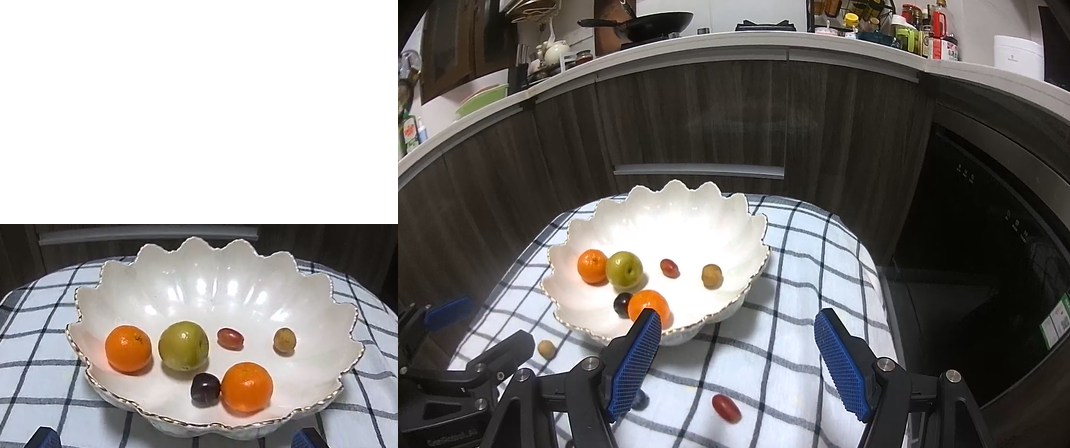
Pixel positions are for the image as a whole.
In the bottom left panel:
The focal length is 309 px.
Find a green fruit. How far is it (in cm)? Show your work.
Location: (182, 345)
Endpoints: (175, 323), (192, 371)
Apparent size = √((192 − 175)² + (371 − 323)²) = 51 px
Real size ≈ 4.7 cm
Depth = focal length × real size / apparent size = 309 × 4.7 / 51 = 28.5 cm
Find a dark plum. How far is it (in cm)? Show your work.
Location: (205, 389)
Endpoints: (205, 372), (205, 407)
Apparent size = 407 − 372 = 35 px
Real size ≈ 3.0 cm
Depth = focal length × real size / apparent size = 309 × 3.0 / 35 = 26.5 cm
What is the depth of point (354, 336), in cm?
33.9
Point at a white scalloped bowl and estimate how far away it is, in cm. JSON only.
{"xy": [210, 285], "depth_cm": 39.5}
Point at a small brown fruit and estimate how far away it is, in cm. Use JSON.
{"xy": [284, 339], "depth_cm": 30.7}
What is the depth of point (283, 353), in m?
0.320
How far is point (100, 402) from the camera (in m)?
0.286
